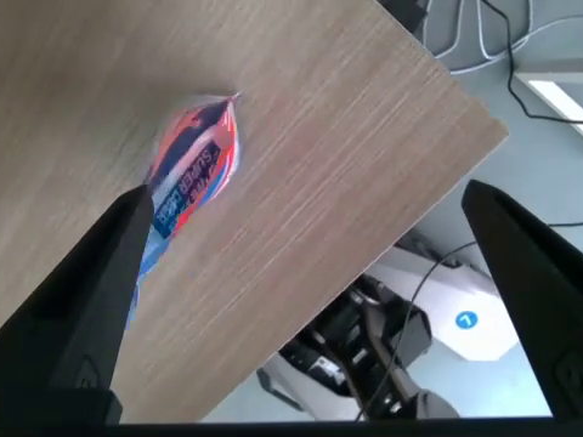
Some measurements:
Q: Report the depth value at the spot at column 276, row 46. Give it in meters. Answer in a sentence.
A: The photo places the spot at column 276, row 46 at a depth of 0.298m.
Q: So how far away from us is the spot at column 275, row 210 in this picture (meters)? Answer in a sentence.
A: The spot at column 275, row 210 appears at a camera distance of 0.336m.
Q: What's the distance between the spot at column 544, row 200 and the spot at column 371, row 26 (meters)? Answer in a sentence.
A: A straight line from the spot at column 544, row 200 to the spot at column 371, row 26 would be 1.002m long.
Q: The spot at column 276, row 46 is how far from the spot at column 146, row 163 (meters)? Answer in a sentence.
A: The Euclidean distance from the spot at column 146, row 163 to the spot at column 276, row 46 measures 0.140m.
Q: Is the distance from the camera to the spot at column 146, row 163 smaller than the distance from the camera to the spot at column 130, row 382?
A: yes
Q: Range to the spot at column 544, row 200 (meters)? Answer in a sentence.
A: The spot at column 544, row 200 has a depth from the camera of 1.081m.
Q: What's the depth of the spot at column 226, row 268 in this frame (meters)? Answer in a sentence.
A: The photo places the spot at column 226, row 268 at a depth of 0.354m.
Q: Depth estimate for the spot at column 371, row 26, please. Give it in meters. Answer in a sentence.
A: The range from the camera to the spot at column 371, row 26 is 0.295m.
